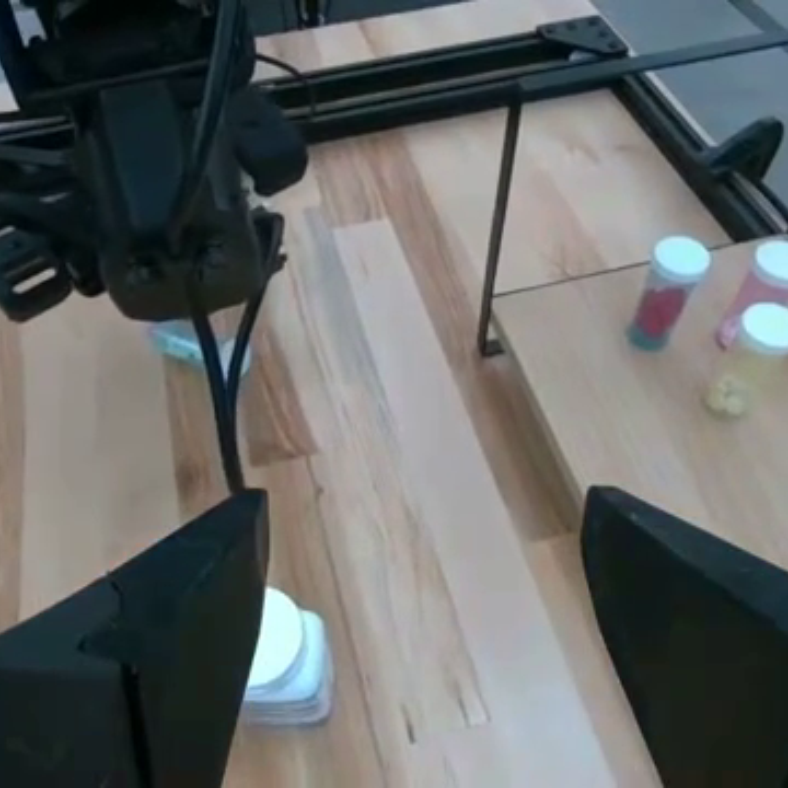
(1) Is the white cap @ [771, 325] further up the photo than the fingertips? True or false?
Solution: true
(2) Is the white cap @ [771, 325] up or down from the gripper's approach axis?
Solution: down
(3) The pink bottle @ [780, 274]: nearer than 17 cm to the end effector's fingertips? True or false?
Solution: false
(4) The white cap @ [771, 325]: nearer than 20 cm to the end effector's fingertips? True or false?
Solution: false
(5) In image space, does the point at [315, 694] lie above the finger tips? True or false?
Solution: false
